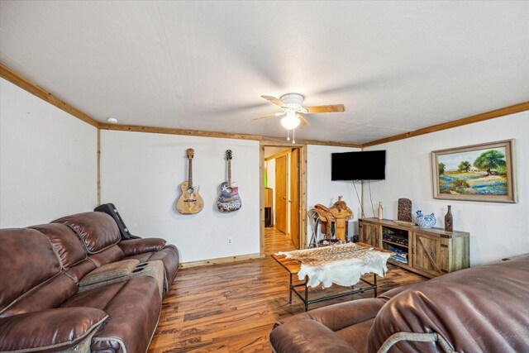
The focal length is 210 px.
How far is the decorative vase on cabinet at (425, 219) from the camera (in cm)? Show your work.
Edge pixels: (415, 219), (436, 219)
Actual size ~ 31.0 cm
Apparent size = 436 - 415 = 21 px
Depth = focal length * actual size / apparent size = 210 * 31.0 / 21 = 310.0 cm
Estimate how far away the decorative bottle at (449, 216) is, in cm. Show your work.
Edge pixels: (448, 205), (449, 231)
Actual size ~ 38.5 cm
Apparent size = sqrt((449 - 448)**2 + (231 - 205)**2) = 26 px
Depth = focal length * actual size / apparent size = 210 * 38.5 / 26 = 311.0 cm
